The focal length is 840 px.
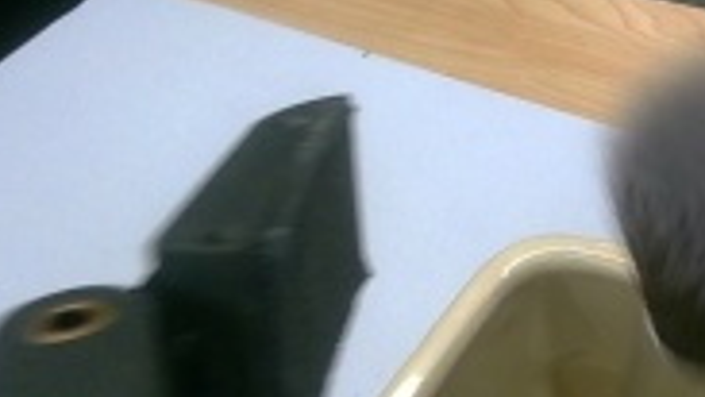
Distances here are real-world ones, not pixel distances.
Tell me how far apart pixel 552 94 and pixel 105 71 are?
22.8 centimetres

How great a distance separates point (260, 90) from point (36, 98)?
126 millimetres

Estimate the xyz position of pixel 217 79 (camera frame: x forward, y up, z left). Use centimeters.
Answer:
(42.0, 5.7, 6.1)

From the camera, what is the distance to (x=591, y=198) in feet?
0.969

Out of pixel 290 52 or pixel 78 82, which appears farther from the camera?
pixel 78 82

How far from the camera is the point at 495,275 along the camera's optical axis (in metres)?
0.152

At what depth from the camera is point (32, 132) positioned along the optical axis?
1.439ft

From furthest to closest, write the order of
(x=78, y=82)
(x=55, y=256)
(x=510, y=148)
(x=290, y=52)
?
(x=78, y=82)
(x=290, y=52)
(x=55, y=256)
(x=510, y=148)

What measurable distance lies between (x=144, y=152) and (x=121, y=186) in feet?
0.066

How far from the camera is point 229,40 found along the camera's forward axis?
1.436ft

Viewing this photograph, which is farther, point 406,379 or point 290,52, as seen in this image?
point 290,52

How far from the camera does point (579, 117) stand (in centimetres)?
32.5

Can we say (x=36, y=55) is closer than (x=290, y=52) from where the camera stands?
No

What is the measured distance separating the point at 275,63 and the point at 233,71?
0.071 ft

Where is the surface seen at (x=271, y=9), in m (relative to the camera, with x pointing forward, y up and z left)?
(0.486, 0.106, 0.043)

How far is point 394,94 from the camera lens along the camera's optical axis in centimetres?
37.0

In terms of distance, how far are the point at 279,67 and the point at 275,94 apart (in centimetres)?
1.9

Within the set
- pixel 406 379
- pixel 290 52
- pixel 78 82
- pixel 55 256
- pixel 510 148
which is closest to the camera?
pixel 406 379

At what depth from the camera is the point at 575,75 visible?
1.213 ft

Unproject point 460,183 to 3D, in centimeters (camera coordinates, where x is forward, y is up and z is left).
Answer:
(32.4, 0.6, -4.2)

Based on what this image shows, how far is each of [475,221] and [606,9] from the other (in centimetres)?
15.3

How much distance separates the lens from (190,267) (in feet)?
0.254

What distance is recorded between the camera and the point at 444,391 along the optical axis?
0.486ft
